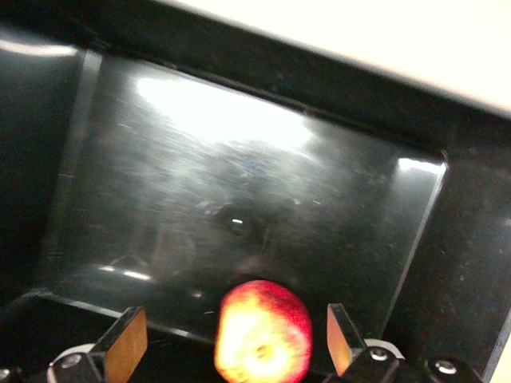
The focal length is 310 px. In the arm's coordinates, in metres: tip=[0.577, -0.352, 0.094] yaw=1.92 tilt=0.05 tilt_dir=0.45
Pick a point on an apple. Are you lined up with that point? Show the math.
Apple: at (263, 331)
Going straight down, the gripper lands at: (245, 251)
Error right in the picture ≈ 0.014 m
Error up in the picture ≈ -0.035 m
Picture right, in the arm's axes = (cos(yaw), sin(yaw)) = (cos(1.92), sin(1.92)) = (-0.342, 0.940)
Picture up, in the arm's axes = (-sin(yaw), cos(yaw)) = (-0.940, -0.342)
Move = error right × picture right + error up × picture up = 0.014 × (-0.342, 0.940) + (-0.035) × (-0.940, -0.342) = (0.028, 0.025) m
Goal = tip + move = (0.577, -0.352) + (0.028, 0.025) = (0.605, -0.327) m
Distance to move = √(0.028² + 0.025²) = 0.038 m
Lined up (within 0.02 m)? 0.038 ≥ 0.02, so no
